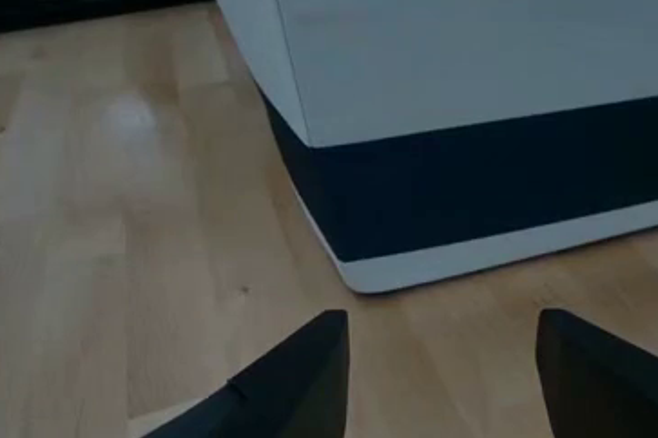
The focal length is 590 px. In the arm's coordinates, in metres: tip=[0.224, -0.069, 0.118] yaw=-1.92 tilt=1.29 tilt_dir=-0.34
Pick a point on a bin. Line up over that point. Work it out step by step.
Bin: at (530, 87)
Spot straight below the gripper: below the picture
Offset right in the picture ≈ 0.047 m
Offset up in the picture ≈ 0.147 m
Picture right, in the arm's axes = (cos(yaw), sin(yaw)) = (cos(-1.92), sin(-1.92)) = (-0.342, -0.940)
Picture up, in the arm's axes = (-sin(yaw), cos(yaw)) = (0.940, -0.342)
Move = offset right * picture right + offset up * picture up = 0.047 * (-0.342, -0.940) + 0.147 * (0.940, -0.342) = (0.122, -0.094) m
New position = tip + move = (0.224, -0.069) + (0.122, -0.094) = (0.346, -0.163) m
Distance to move = sqrt(0.122^2 + (-0.094)^2) = 0.154 m
Lined up before the move (within 0.02 m)? 0.154 >= 0.02, so no
